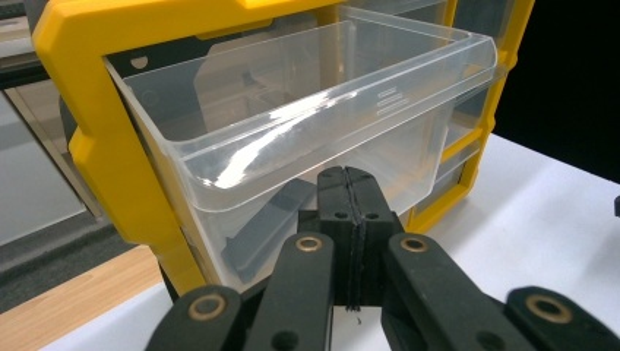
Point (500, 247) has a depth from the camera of 39.7 centimetres.
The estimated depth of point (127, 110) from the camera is 12.4 centimetres.
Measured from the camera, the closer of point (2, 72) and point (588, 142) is point (2, 72).
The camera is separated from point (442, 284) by 6.0 centimetres.
